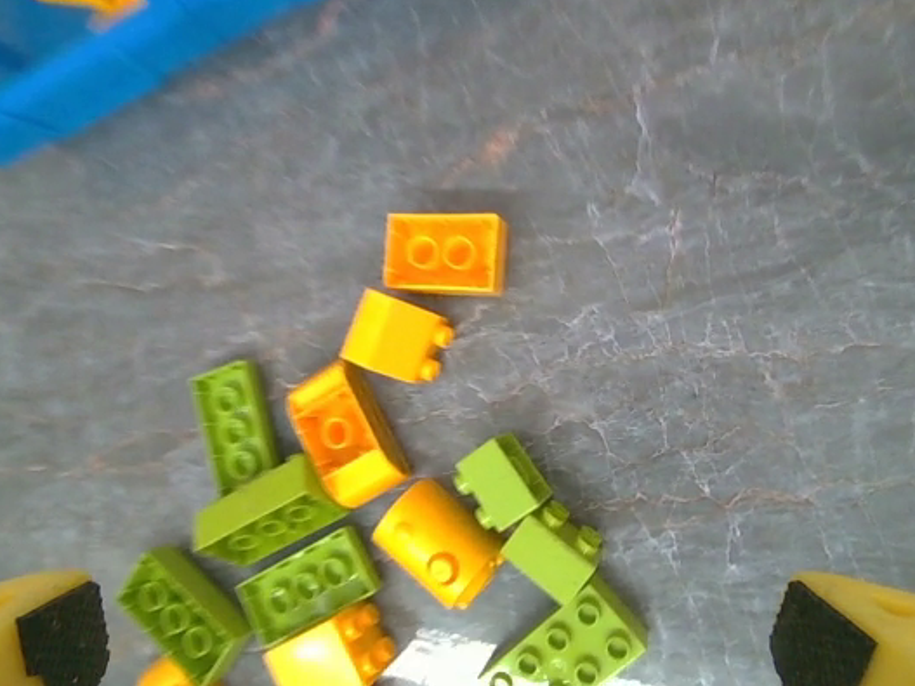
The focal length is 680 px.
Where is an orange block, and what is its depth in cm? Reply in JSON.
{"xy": [434, 539], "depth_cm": 27.3}
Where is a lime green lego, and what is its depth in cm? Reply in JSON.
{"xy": [183, 612], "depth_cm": 31.8}
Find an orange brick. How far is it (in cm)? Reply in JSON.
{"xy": [330, 664], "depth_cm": 28.2}
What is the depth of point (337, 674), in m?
0.280
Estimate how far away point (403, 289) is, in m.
0.290
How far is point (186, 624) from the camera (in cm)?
31.8
